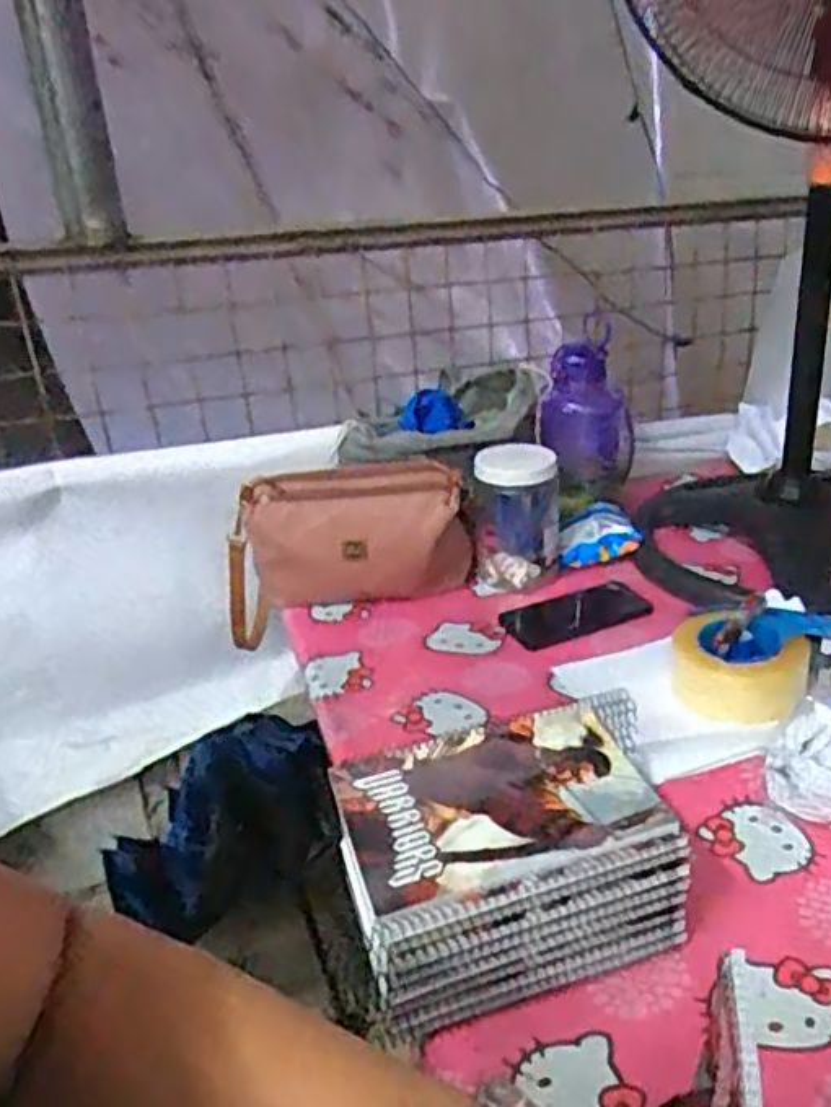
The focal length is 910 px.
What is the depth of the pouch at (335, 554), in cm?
103.5
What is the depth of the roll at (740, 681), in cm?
88.7
